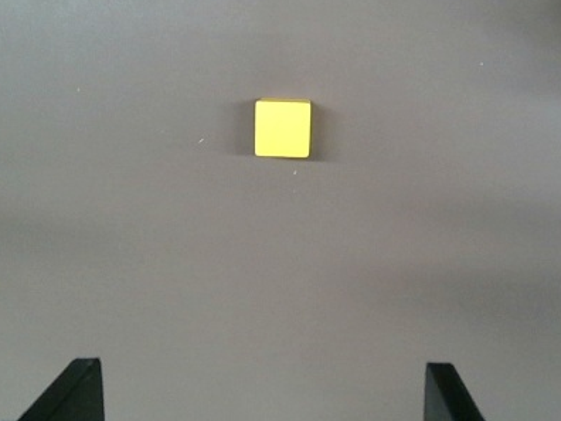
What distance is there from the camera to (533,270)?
55.7cm

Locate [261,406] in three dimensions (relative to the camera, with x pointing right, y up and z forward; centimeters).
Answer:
(-2.0, -21.4, 61.6)

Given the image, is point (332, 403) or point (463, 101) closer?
point (463, 101)

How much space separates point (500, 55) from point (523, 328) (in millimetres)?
283

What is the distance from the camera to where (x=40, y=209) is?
575 mm

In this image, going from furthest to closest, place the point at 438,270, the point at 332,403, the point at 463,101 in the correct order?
the point at 332,403 → the point at 438,270 → the point at 463,101

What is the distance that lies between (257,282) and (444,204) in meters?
0.208

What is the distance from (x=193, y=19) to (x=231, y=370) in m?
0.368

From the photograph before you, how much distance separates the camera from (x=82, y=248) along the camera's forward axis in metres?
0.583

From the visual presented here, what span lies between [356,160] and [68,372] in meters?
0.429

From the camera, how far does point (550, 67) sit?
505 millimetres

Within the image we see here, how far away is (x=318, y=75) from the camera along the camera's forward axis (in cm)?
52.2

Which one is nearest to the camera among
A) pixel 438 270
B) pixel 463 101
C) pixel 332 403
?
pixel 463 101

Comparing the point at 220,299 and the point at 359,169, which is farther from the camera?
the point at 220,299

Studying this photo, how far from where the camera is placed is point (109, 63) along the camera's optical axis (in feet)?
1.746

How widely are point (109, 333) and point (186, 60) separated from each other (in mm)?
303

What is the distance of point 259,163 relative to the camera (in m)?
0.548

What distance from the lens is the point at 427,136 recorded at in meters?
0.530

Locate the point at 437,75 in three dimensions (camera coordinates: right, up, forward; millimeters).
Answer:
(151, 130, 515)

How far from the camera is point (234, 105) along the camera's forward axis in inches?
21.06

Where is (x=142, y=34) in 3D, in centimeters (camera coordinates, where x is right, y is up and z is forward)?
(-13.3, 16.9, 52.3)

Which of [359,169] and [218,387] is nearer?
[359,169]

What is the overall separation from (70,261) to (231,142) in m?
0.214
